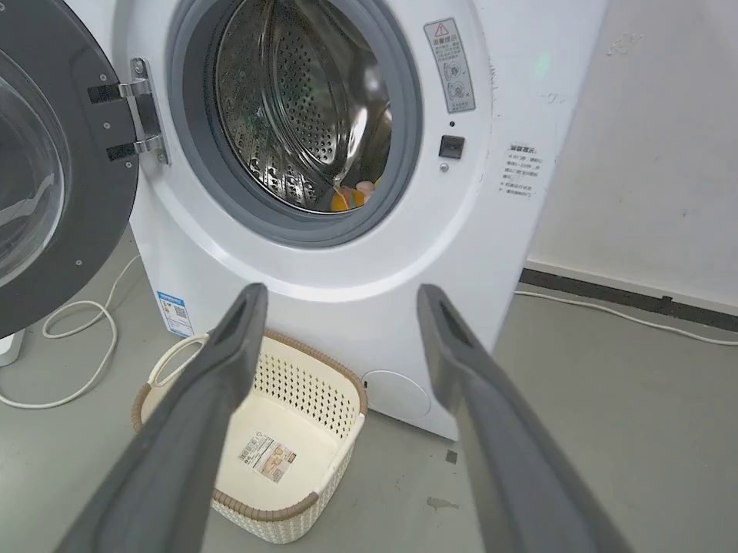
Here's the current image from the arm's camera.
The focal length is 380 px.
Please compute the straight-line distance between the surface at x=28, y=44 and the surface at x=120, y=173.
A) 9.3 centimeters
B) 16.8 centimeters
B
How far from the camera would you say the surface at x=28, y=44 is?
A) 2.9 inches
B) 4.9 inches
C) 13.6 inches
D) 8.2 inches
C
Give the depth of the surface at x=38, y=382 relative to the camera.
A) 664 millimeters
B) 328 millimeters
A
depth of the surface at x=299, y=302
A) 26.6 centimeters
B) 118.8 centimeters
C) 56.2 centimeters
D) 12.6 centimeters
C
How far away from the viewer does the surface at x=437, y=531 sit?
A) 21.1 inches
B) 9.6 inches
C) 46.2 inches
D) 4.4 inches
A
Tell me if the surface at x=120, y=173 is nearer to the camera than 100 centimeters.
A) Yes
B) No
A
